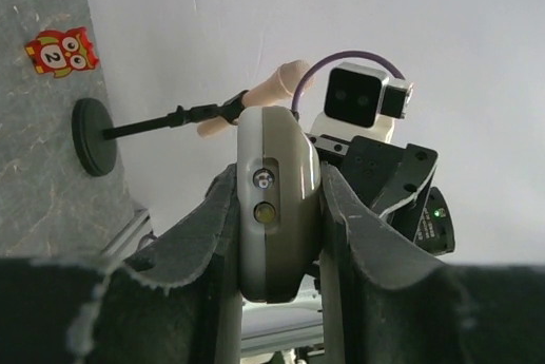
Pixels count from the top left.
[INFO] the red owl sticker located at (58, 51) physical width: 71 millimeters
